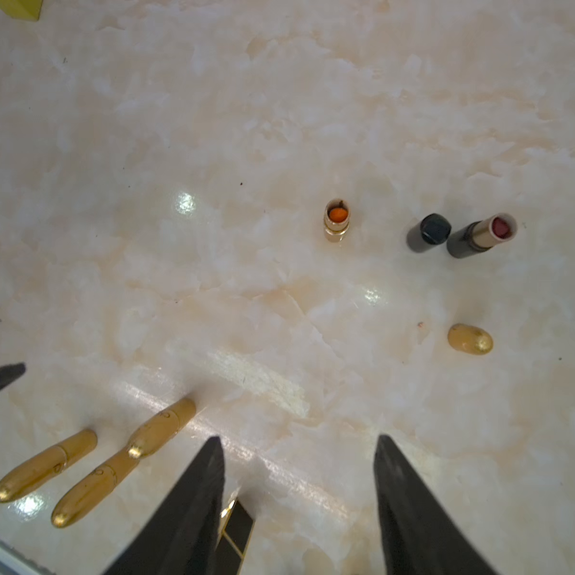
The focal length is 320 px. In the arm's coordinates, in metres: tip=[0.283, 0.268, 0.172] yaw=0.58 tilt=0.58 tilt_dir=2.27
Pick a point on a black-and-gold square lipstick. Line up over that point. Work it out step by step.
Black-and-gold square lipstick: at (237, 527)
Spot straight below the gripper: (315, 369)
Gap right in the image ≈ -0.055 m
Gap up in the image ≈ -0.103 m
Image right, in the arm's axes = (cos(yaw), sin(yaw)) = (cos(0.58), sin(0.58)) = (0.836, 0.548)
Image up, in the arm's axes = (-sin(yaw), cos(yaw)) = (-0.548, 0.836)
Move = gap right × image right + gap up × image up = -0.055 × (0.836, 0.548) + (-0.103) × (-0.548, 0.836) = (0.010, -0.116) m
Target = tip + move = (0.283, 0.268) + (0.010, -0.116) = (0.293, 0.152) m
Length of the move = √(0.010² + (-0.116)²) = 0.116 m
Already lined up (within 0.02 m)? 0.116 ≥ 0.02, so no
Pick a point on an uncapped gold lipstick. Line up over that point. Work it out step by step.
Uncapped gold lipstick: at (337, 220)
Spot straight below the gripper: (315, 369)
Gap right in the image ≈ 0.015 m
Gap up in the image ≈ 0.096 m
Image right, in the arm's axes = (cos(yaw), sin(yaw)) = (cos(0.58), sin(0.58)) = (0.836, 0.548)
Image up, in the arm's axes = (-sin(yaw), cos(yaw)) = (-0.548, 0.836)
Move = gap right × image right + gap up × image up = 0.015 × (0.836, 0.548) + 0.096 × (-0.548, 0.836) = (-0.040, 0.088) m
Target = tip + move = (0.283, 0.268) + (-0.040, 0.088) = (0.243, 0.356) m
Length of the move = √((-0.040)² + 0.088²) = 0.097 m
Already lined up (within 0.02 m)? 0.097 ≥ 0.02, so no
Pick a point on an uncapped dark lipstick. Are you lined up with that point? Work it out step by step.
Uncapped dark lipstick: at (479, 235)
Spot straight below the gripper: (315, 369)
Gap right in the image ≈ 0.107 m
Gap up in the image ≈ 0.088 m
Image right, in the arm's axes = (cos(yaw), sin(yaw)) = (cos(0.58), sin(0.58)) = (0.836, 0.548)
Image up, in the arm's axes = (-sin(yaw), cos(yaw)) = (-0.548, 0.836)
Move = gap right × image right + gap up × image up = 0.107 × (0.836, 0.548) + 0.088 × (-0.548, 0.836) = (0.041, 0.132) m
Target = tip + move = (0.283, 0.268) + (0.041, 0.132) = (0.324, 0.400) m
Length of the move = √(0.041² + 0.132²) = 0.138 m
Lined up (within 0.02 m)? 0.138 ≥ 0.02, so no
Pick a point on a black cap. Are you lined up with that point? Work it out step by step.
Black cap: at (428, 232)
Spot straight below the gripper: (315, 369)
Gap right in the image ≈ 0.077 m
Gap up in the image ≈ 0.092 m
Image right, in the arm's axes = (cos(yaw), sin(yaw)) = (cos(0.58), sin(0.58)) = (0.836, 0.548)
Image up, in the arm's axes = (-sin(yaw), cos(yaw)) = (-0.548, 0.836)
Move = gap right × image right + gap up × image up = 0.077 × (0.836, 0.548) + 0.092 × (-0.548, 0.836) = (0.014, 0.119) m
Target = tip + move = (0.283, 0.268) + (0.014, 0.119) = (0.297, 0.387) m
Length of the move = √(0.014² + 0.119²) = 0.120 m
Lined up (within 0.02 m)? 0.120 ≥ 0.02, so no
